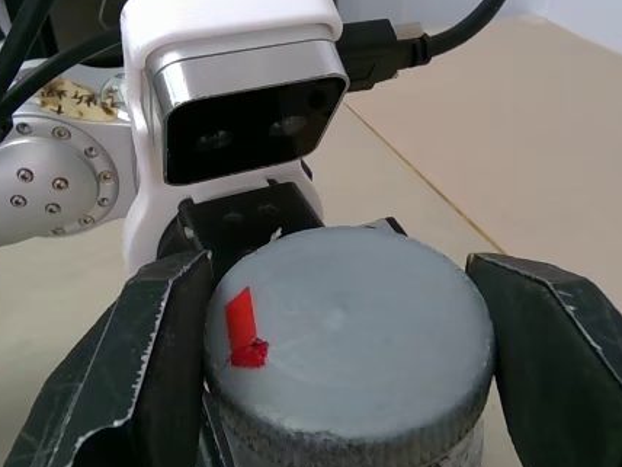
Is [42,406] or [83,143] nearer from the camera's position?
[42,406]

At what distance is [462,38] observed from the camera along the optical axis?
0.161 meters

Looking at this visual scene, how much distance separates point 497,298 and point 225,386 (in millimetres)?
44

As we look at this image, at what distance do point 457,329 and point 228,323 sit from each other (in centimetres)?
3.5

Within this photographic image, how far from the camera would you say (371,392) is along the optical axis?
0.080 metres

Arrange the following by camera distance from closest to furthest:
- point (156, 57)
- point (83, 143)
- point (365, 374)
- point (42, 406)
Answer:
1. point (42, 406)
2. point (365, 374)
3. point (156, 57)
4. point (83, 143)

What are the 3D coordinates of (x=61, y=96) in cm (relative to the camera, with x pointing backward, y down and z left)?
(-21.2, -5.1, 9.4)

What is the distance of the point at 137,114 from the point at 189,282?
74 millimetres

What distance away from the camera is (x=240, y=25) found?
0.123 metres

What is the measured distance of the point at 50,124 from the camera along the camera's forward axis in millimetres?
209

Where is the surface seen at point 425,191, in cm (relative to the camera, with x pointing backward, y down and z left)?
(-49.8, -3.7, -9.7)

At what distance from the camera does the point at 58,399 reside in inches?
2.44

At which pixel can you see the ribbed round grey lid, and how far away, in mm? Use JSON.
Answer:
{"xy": [346, 355], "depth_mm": 84}

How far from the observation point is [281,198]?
0.571ft

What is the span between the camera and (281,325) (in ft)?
0.294

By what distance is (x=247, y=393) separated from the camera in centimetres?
8.2

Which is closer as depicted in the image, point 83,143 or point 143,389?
point 143,389

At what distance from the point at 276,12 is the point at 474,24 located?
6.4 cm
